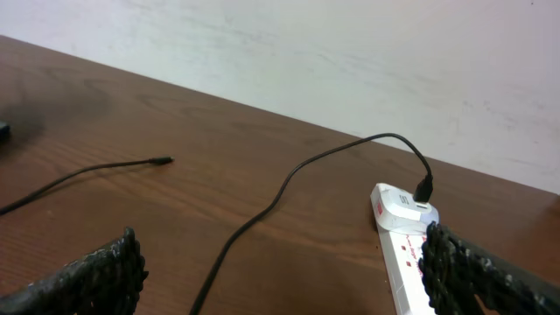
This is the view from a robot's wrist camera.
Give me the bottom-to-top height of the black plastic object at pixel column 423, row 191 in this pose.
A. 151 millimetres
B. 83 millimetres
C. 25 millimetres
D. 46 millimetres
B

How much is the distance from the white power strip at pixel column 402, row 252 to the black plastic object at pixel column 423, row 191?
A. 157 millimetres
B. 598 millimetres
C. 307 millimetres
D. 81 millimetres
D

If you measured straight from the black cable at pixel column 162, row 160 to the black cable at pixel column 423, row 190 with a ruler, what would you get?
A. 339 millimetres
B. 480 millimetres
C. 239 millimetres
A

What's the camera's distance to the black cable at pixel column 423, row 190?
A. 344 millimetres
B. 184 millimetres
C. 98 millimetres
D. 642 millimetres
A

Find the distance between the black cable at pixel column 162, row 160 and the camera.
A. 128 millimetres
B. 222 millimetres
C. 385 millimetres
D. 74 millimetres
C

